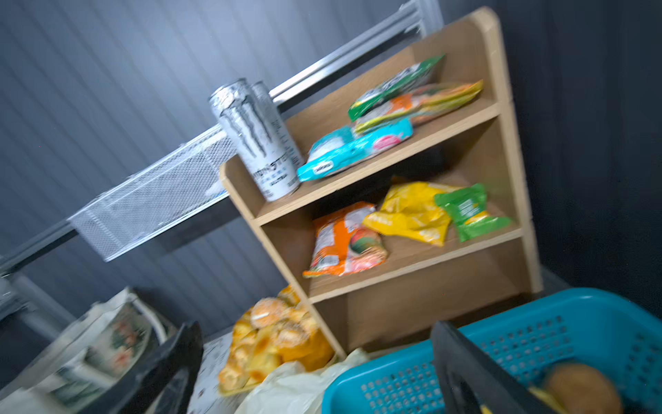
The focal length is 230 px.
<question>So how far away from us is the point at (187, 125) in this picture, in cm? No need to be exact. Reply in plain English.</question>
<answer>Looking through the camera, the point at (187, 125) is about 51 centimeters away.</answer>
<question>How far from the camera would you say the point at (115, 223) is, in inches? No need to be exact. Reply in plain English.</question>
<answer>Seen from the camera, the point at (115, 223) lies at a depth of 18 inches.</answer>
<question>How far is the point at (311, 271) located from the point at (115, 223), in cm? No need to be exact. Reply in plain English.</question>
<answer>A string stretched from the point at (311, 271) to the point at (115, 223) would measure 40 centimeters.</answer>
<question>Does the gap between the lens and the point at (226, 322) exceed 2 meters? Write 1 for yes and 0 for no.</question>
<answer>0</answer>
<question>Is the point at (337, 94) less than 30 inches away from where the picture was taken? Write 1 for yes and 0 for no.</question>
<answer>1</answer>
